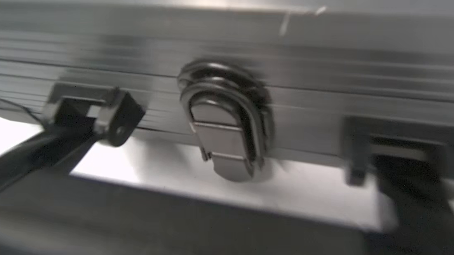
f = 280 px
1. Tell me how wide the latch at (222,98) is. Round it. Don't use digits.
One inch
